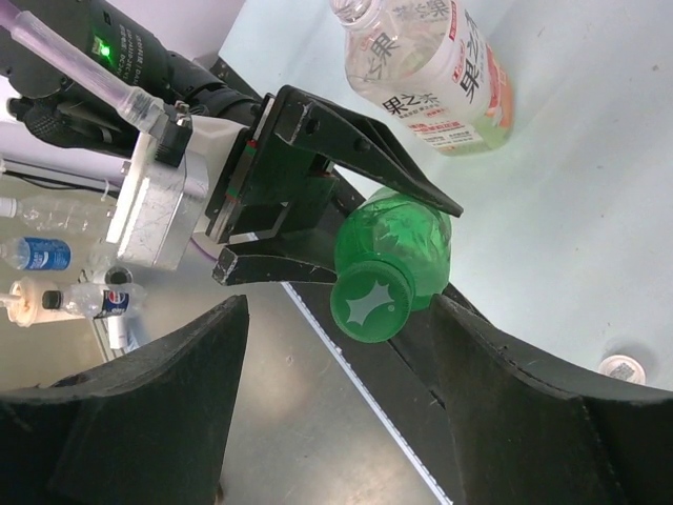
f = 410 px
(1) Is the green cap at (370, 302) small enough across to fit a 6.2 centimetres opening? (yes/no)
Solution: yes
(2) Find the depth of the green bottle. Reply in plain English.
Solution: The distance from the camera to the green bottle is 18.8 centimetres.
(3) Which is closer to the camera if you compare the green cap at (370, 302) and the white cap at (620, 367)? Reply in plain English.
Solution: Between the green cap at (370, 302) and the white cap at (620, 367), the one more in the foreground is the green cap.
